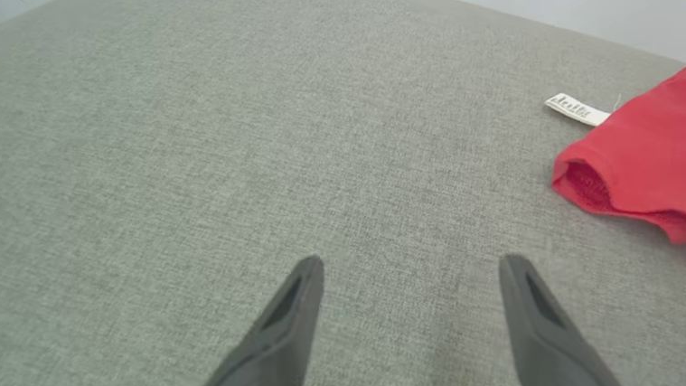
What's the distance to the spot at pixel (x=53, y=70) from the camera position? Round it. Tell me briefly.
Looks like 25cm.

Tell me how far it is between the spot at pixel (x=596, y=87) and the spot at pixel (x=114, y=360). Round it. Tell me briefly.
Approximately 29cm.

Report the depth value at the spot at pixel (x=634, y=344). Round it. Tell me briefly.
Estimated at 14cm.

